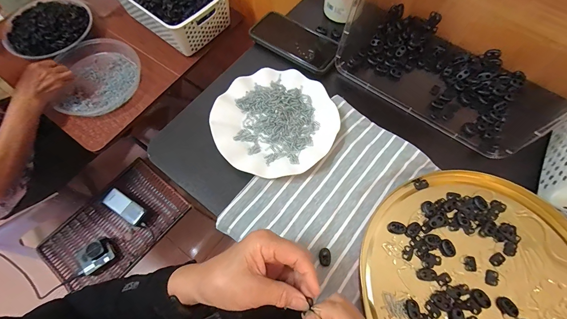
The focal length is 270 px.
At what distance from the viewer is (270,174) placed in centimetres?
37.6

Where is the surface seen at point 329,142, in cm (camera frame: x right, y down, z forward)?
(6.7, -2.4, 39.0)

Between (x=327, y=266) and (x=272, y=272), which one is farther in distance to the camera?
(x=327, y=266)

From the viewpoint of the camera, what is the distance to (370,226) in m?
0.358

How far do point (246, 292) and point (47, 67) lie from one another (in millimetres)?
723

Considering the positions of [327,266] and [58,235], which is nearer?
[327,266]

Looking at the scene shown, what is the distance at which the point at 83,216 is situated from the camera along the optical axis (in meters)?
0.799

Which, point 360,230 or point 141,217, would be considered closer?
point 360,230

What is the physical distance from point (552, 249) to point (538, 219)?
1.48 inches

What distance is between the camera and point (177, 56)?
763 millimetres

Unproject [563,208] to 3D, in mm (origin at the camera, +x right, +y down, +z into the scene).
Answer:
(368, 64, 350)

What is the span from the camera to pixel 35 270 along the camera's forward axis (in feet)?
3.061

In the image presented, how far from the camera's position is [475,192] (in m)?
0.375

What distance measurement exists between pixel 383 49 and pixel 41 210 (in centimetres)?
109.7

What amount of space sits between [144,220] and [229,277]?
0.653 metres

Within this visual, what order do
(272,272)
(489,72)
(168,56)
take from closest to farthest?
(272,272)
(489,72)
(168,56)

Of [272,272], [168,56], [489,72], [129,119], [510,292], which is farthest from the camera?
[168,56]

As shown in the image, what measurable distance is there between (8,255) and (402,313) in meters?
1.196

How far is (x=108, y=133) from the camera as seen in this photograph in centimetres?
67.1

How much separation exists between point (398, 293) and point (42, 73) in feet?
2.710

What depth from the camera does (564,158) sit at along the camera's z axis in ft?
1.166

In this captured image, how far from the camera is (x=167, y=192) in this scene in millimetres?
822

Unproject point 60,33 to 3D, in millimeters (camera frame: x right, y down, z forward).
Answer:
(-592, -335, 706)
